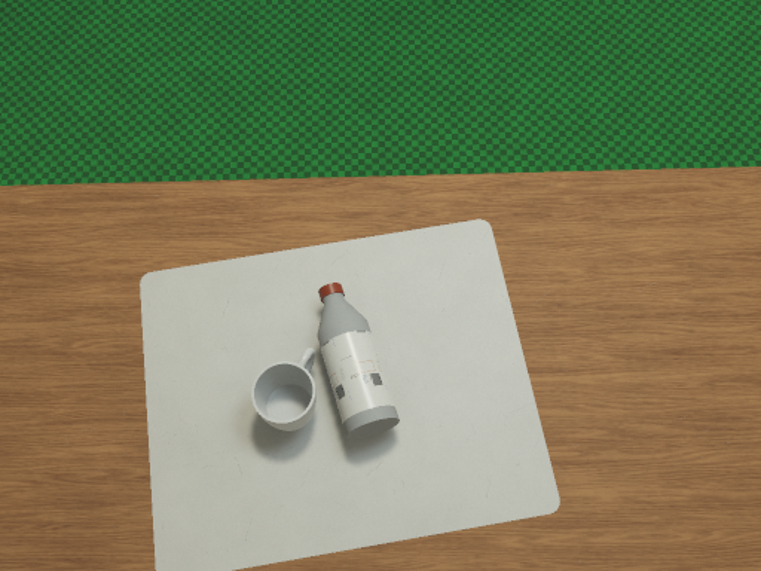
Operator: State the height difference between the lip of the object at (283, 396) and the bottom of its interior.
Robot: 5.8 cm
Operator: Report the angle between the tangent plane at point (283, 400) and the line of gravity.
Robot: 90°
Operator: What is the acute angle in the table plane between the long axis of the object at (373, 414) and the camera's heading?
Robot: 14°
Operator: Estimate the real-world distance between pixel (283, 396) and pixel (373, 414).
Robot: 13.2 cm
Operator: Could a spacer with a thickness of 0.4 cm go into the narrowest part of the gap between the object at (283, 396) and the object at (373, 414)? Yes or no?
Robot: yes
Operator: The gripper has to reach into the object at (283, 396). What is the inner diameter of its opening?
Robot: 6.7 cm
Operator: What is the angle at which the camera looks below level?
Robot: 66°
